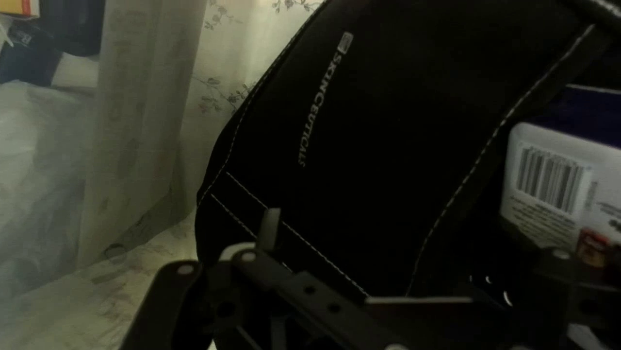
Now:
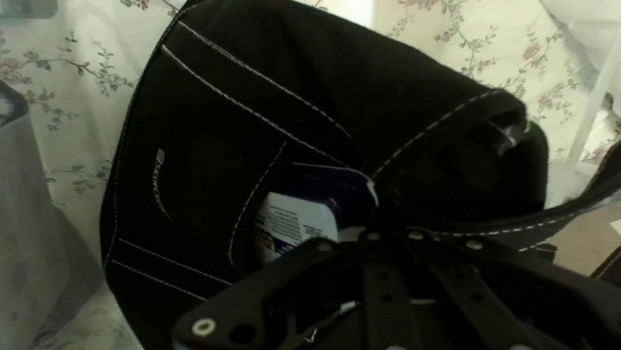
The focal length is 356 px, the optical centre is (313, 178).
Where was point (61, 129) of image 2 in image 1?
[217, 31]
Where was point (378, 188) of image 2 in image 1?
moved
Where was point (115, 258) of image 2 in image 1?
[214, 192]
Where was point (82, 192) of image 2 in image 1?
[206, 112]
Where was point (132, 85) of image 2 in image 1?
[308, 8]
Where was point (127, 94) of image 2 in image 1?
[298, 16]
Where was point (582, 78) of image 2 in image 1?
out of view
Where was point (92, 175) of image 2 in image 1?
[224, 97]
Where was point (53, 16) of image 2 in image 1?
out of view
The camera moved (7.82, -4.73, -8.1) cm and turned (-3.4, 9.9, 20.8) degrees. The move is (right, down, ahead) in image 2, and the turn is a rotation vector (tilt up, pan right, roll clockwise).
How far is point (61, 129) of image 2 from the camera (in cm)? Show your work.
Match in image 1: (217, 31)
Lens distortion: small
With the camera's turn undone = (217, 31) rotated by (3.4, -9.9, -20.8) degrees = (88, 54)
Disparity in y = 54 - 129 = -75 px
Pixels from centre = 54 - 178 = -124 px
Depth = (focal length · move down - pixels from centre · move ahead) / disparity = (356 · (-4.73) - (-124) · (-8.1)) / (-75) = (-1683.88 - 1004.4) / (-75) = -2688.28 / (-75) = 35.8 cm
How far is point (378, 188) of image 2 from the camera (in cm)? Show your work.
Match in image 1: it moved, so can't triangulate
Depth by eye ≈ 12.4 cm
